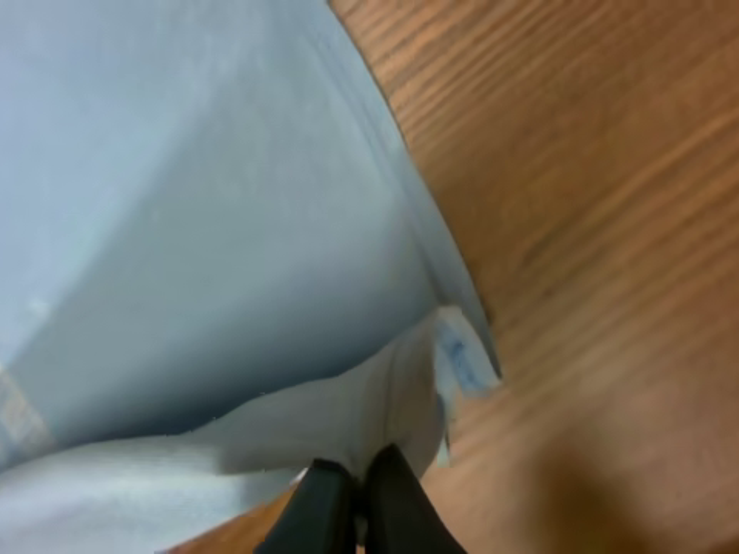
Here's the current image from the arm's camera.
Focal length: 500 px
Is the separation between the small pale label near (464, 357) and the camera under 4.7 inches? Return a boolean. -> false
Along the viewing direction, how far away is point (411, 43)? -> 8.0 inches
Depth to point (160, 250), please. -> 9.4 inches
does the camera sit more than 6 inches from point (180, 122)
Return a boolean. -> true
Q: distance between the small pale label near (464, 357) and point (733, 96)? -> 6.0 inches
Estimate, in the real 3D scene, the distance from point (411, 43) to point (180, 122). -> 4.2 inches
the depth at point (368, 200)? -> 8.8 inches
Is the gap between the camera and point (733, 96) smaller than 4 inches? Return a boolean. -> false
